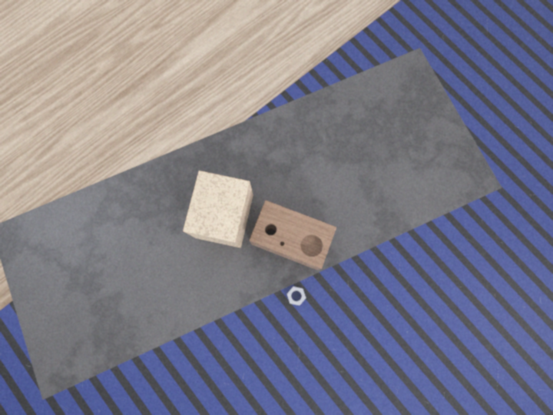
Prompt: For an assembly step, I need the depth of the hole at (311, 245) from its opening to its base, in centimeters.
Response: roughly 0.8 centimeters

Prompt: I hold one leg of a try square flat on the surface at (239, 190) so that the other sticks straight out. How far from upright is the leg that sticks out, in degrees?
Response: roughly 0 deg

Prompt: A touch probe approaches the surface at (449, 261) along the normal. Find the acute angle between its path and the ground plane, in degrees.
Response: roughly 90 deg

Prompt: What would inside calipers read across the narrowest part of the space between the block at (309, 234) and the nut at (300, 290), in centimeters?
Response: roughly 2.7 centimeters

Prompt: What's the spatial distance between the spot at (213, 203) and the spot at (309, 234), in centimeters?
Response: roughly 10.9 centimeters

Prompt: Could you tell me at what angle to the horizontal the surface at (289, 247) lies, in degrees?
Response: roughly 0 deg

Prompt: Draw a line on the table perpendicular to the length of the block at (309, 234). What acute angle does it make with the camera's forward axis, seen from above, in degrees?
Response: roughly 21 deg

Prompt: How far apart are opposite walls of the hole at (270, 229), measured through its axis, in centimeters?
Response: roughly 1.3 centimeters

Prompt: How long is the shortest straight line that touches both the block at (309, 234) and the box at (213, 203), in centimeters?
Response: roughly 1.2 centimeters

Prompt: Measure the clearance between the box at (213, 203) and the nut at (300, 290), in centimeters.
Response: roughly 7.7 centimeters

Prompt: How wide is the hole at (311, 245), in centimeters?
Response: roughly 2.4 centimeters

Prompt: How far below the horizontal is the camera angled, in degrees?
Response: roughly 79 deg

